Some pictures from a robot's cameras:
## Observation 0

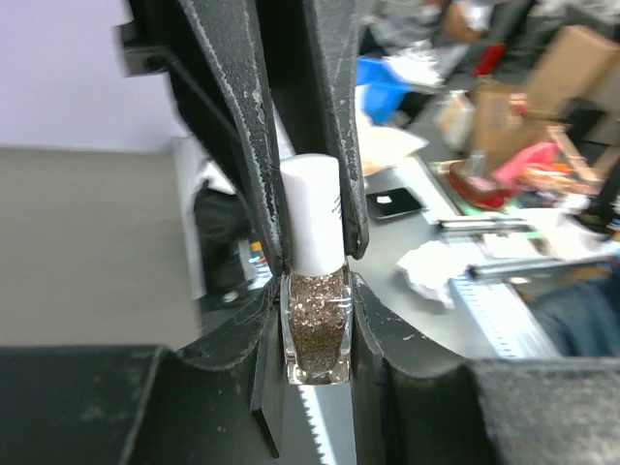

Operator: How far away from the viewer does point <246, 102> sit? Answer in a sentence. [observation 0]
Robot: The camera is 9.2 centimeters from point <246, 102>.
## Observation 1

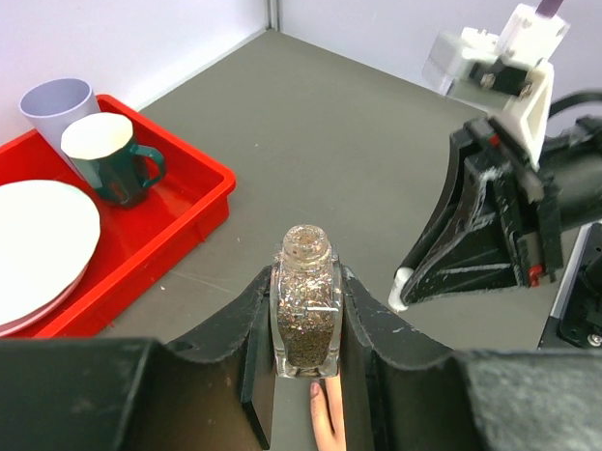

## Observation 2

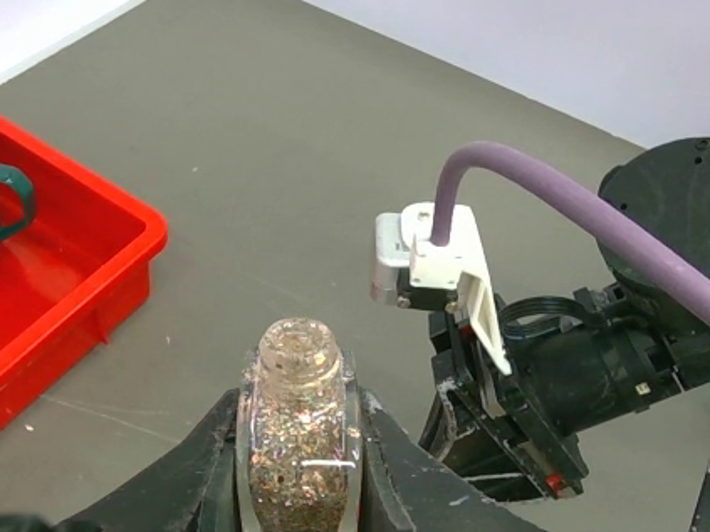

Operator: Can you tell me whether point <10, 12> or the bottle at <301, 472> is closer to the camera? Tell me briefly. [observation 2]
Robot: Going with the bottle at <301, 472>.
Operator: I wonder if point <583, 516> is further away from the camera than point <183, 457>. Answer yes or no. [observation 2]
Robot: yes
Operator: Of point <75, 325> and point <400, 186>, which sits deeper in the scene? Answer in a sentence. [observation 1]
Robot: It's point <400, 186>.
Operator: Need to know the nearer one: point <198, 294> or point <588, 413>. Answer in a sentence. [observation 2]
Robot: Point <588, 413> is nearer the lens.
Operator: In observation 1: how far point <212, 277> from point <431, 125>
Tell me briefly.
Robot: Around 45.6 centimeters, point to point.
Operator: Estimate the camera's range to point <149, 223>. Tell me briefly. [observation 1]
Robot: About 52.5 centimeters from the camera.
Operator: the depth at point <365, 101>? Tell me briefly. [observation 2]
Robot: 70.6 centimeters.
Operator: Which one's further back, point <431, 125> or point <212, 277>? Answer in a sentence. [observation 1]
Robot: Point <431, 125> is the more distant one.
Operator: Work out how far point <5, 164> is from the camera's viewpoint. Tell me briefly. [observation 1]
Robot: Estimated at 50.9 centimeters.
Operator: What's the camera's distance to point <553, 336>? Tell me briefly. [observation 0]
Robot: 89.9 centimeters.
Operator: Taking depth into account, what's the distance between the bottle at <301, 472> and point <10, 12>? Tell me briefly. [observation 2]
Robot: About 69.7 centimeters.
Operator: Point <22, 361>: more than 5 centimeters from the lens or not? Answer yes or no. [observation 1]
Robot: no
